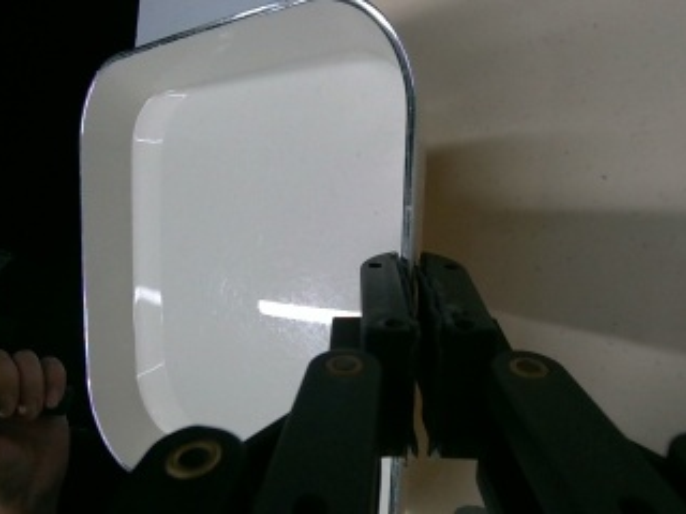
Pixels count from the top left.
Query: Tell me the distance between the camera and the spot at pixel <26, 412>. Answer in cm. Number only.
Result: 33.7
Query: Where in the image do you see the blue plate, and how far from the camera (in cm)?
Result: not in the image
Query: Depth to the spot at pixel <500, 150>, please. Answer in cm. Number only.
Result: 12.9
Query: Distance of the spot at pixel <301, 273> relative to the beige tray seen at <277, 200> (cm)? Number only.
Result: 2.8
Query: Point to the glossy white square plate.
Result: <262, 290>
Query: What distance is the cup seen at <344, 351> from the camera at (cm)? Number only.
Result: not in the image
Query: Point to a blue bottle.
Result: no blue bottle visible
